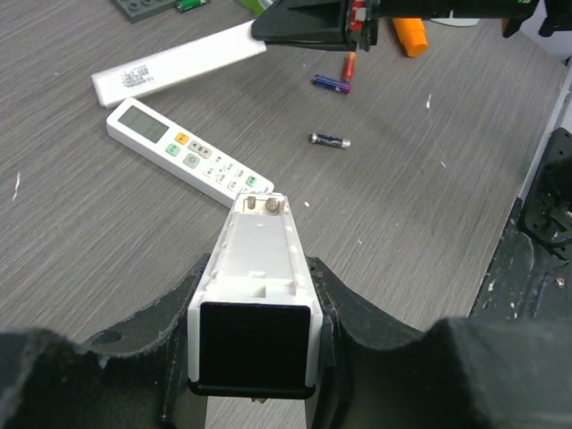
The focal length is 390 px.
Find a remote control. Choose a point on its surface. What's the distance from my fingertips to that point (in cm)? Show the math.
Where the fingertips would meet: pixel (261, 263), depth: about 14.9 cm
Remote control: pixel (160, 140), depth: about 32.4 cm
Forward = object depth - fingertip depth = 32.4 - 14.9 = 17.5 cm
Right of the fingertips: about -8.9 cm
Down from the fingertips: about -8.1 cm
Total distance = sqrt(forward^2 + right^2 + down^2) = sqrt(17.5^2 + (-8.9)^2 + (-8.1)^2) = 21.2 cm
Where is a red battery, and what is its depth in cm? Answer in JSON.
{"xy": [349, 63], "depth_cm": 44.6}
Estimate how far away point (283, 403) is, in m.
0.292
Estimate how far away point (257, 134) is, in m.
0.381
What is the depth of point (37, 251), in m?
0.282
